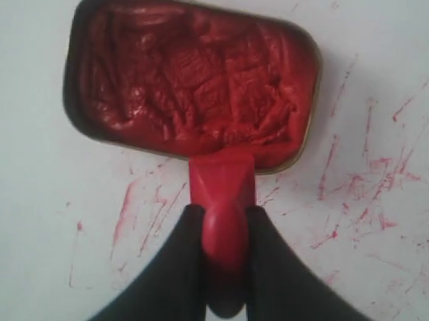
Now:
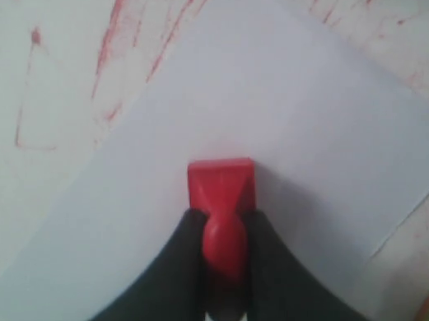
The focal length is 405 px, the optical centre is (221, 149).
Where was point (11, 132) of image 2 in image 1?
[66, 278]
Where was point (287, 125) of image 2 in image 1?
hidden
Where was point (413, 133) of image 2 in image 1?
hidden
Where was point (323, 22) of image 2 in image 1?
hidden
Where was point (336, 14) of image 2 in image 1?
hidden
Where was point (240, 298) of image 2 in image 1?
on the gripper
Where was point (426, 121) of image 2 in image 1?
hidden
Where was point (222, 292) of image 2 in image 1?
moved
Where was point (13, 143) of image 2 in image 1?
[67, 284]
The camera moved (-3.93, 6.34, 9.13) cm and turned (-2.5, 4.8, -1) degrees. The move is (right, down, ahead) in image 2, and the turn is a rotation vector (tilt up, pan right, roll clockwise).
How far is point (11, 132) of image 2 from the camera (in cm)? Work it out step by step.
In image 1: (66, 278)
Lens distortion: small
Without the rotation = (66, 278) rotated by (2.5, -4.8, 1) degrees = (26, 260)
Disparity in y = 260 - 132 = 128 px
Pixels from centre = 260 - 149 = 111 px
Depth = (focal length * move down - pixels from centre * move ahead) / disparity = (405 * 6.34 - 111 * 9.13) / 128 = (2567.7 - 1013.43) / 128 = 1554.27 / 128 = 12.1 cm
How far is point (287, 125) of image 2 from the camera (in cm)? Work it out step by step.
In image 1: hidden, so can't triangulate
Estimated depth ~ 12.6 cm
